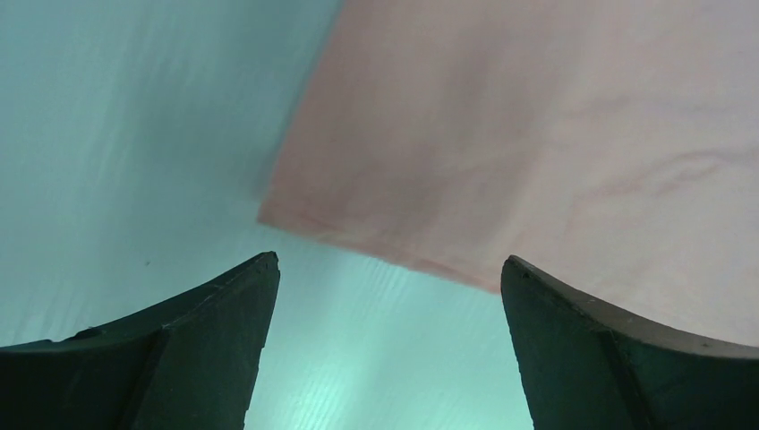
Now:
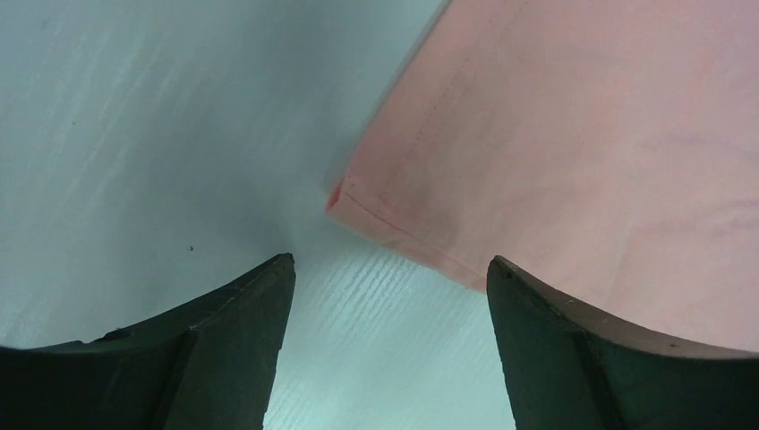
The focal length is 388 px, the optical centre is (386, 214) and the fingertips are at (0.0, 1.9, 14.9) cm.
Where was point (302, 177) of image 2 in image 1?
[230, 191]
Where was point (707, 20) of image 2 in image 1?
out of view
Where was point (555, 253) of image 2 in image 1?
[493, 228]
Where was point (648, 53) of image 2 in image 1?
[555, 23]
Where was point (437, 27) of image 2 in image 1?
[333, 27]
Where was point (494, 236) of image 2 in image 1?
[427, 221]
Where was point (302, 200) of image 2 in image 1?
[235, 210]
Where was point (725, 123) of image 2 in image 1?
[654, 78]
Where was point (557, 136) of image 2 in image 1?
[473, 118]
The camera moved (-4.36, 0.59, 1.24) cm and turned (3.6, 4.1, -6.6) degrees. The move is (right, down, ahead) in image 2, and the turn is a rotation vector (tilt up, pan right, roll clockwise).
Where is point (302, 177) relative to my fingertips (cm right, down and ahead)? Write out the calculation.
Same point in image 1: (230, 191)
Lens distortion: small
Without the rotation = (230, 191) rotated by (-3.6, -4.1, 6.6) degrees = (200, 195)
Shift in x = 200 − 302 = -102 px
Pixels from centre = 200 − 386 = -186 px
Depth = (focal length × move right − pixels from centre × move ahead) ÷ shift = (388 × (-4.36) − (-186) × 1.24) ÷ (-102) = (-1691.68 − (-230.64)) ÷ (-102) = -1461.04 ÷ (-102) = 14.3 cm
Right of the camera = (x − centre x) × depth ÷ focal length = (302 − 386) × 14.3 ÷ 388 = -3.1 cm
Down from the camera = (y − centre y) × depth ÷ focal length = (177 − 214) × 14.3 ÷ 388 = -1.4 cm
Offset = (right, down, depth) − fingertips = (-3.1, -1.4, 14.3) − (0.0, 1.9, 14.9) = (-3.1, -3.3, -0.6) cm
Between the fingers? no
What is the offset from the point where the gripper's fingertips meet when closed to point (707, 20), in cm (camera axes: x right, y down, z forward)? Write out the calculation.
Same point in image 1: out of view, so can't triangulate
Estimated depth ≈ 17.0 cm
Right of the camera ≈ 14.3 cm
Down from the camera ≈ -8.6 cm
Offset = (right, down, depth) − fingertips = (14.3, -8.6, 17.0) − (0.0, 1.9, 14.9) = (14.3, -10.5, 2.1) cm
Between the fingers? no
